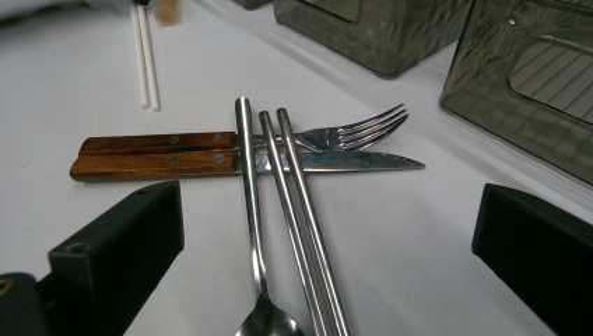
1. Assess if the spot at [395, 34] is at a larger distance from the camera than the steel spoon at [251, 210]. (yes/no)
Yes.
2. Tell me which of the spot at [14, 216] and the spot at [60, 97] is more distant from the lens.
The spot at [60, 97].
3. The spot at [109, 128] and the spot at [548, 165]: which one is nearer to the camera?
The spot at [548, 165].
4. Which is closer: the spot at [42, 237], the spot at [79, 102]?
The spot at [42, 237].
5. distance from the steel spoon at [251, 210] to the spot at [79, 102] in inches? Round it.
Roughly 7 inches.
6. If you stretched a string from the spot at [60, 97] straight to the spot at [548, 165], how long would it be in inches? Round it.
Roughly 13 inches.
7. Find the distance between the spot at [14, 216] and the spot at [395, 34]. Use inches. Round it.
Roughly 10 inches.
